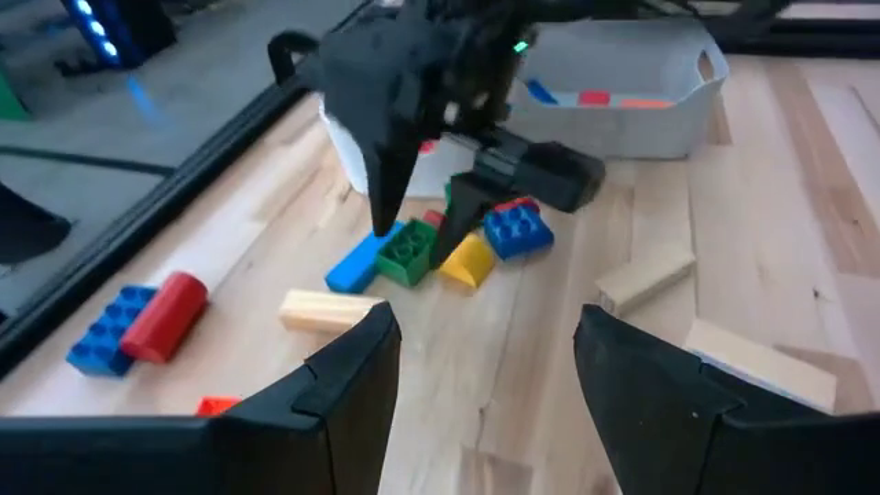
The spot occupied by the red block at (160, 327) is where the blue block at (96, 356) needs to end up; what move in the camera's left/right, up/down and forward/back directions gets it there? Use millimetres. 34 to the right, then 17 up, then 12 forward
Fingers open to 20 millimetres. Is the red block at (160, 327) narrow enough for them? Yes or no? No
